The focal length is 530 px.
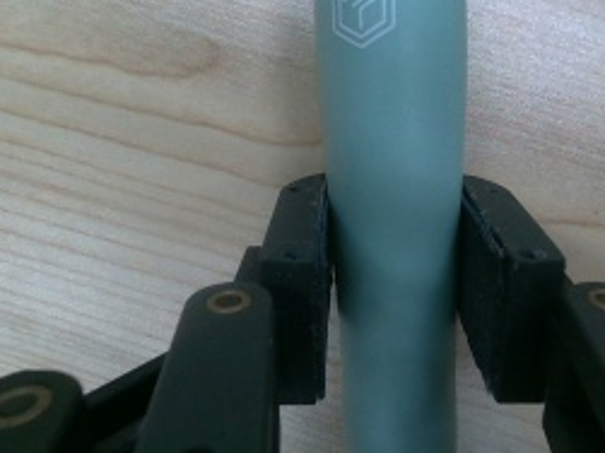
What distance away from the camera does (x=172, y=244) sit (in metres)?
0.113

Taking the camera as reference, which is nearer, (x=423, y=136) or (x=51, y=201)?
(x=423, y=136)

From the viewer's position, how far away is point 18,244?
11.6 cm

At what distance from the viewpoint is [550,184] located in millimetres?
102

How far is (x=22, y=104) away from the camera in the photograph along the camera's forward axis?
107mm

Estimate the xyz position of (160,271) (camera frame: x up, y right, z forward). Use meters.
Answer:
(-0.009, -0.030, 0.115)

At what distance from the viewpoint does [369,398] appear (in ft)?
0.292

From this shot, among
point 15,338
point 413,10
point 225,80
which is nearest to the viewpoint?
point 413,10

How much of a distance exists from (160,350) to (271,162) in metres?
0.049

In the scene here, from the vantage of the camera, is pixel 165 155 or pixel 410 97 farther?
pixel 165 155

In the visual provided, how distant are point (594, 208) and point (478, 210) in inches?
1.58

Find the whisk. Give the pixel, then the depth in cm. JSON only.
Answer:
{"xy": [394, 155], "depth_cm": 7.4}

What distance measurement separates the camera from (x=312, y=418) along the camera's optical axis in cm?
12.3

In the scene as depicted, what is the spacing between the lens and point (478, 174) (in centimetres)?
10.3

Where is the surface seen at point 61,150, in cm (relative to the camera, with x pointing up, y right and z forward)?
(1.5, -4.8, 10.9)

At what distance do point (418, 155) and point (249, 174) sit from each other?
0.140 feet

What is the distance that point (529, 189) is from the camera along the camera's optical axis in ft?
0.337

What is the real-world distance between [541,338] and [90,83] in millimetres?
93
